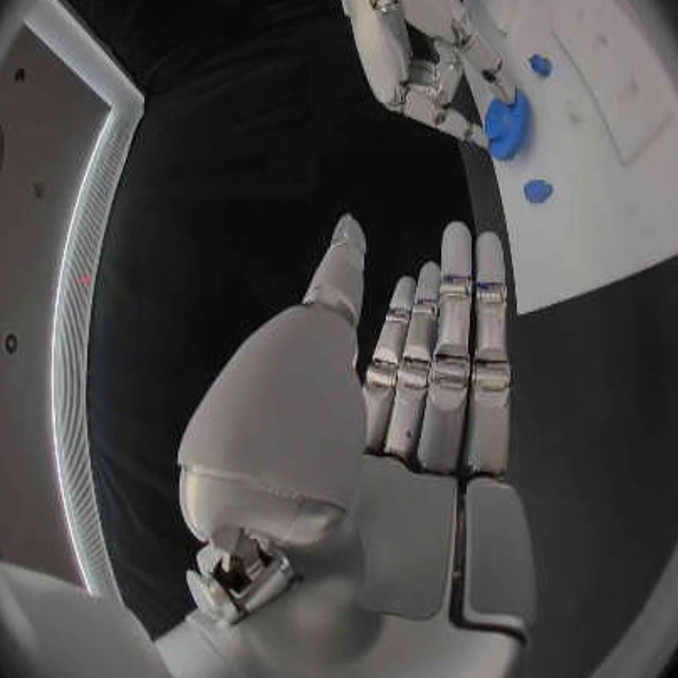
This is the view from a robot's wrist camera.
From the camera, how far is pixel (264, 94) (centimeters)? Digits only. 85.8
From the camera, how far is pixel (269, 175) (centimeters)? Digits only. 77.6
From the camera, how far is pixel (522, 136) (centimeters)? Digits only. 15.1
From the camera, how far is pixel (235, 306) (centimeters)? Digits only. 74.0
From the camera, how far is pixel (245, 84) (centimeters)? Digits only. 90.7
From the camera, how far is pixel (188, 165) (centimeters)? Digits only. 89.7
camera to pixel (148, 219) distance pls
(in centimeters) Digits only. 90.2
